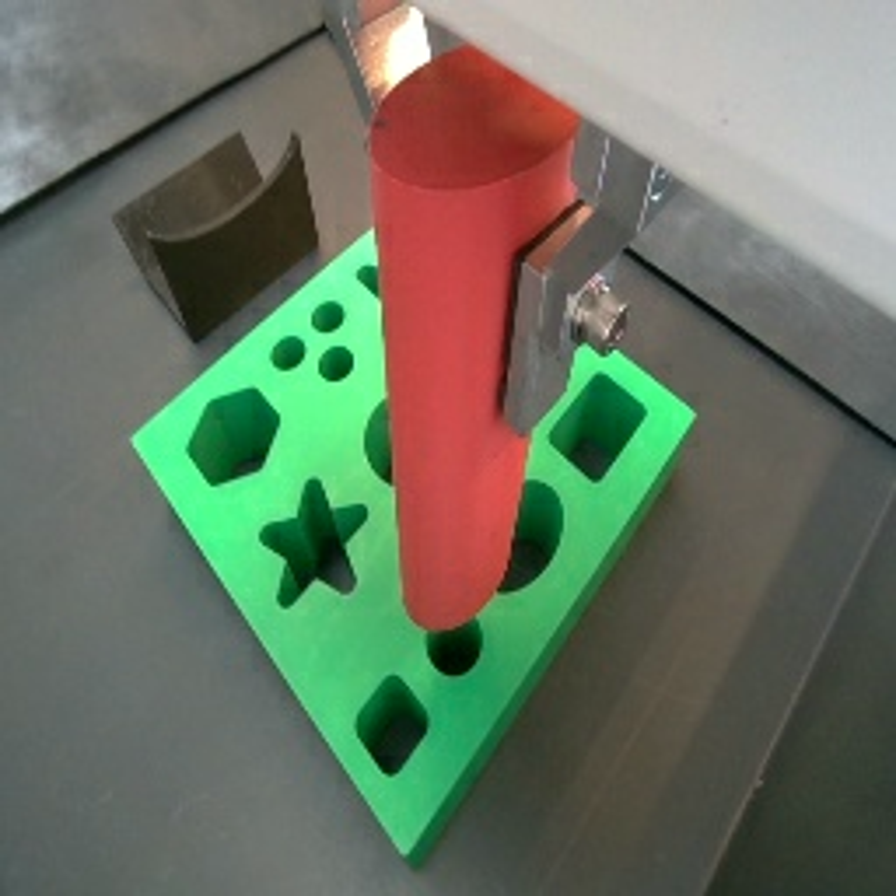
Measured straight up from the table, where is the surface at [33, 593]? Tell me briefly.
It's 0.0cm up.
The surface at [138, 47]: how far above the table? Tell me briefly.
It's 4.6cm up.
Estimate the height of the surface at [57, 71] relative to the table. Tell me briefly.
Its height is 5.3cm.
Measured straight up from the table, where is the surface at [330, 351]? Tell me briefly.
It's 4.8cm up.
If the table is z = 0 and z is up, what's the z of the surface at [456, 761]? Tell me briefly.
Its height is 4.9cm.
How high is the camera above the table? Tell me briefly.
The camera is at 29.5cm.
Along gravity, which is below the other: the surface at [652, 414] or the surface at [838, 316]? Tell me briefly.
The surface at [838, 316] is lower.
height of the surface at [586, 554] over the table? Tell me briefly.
It's 4.9cm up.
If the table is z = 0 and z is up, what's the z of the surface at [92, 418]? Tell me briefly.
It's 0.0cm up.
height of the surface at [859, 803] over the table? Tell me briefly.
Its height is 5.5cm.
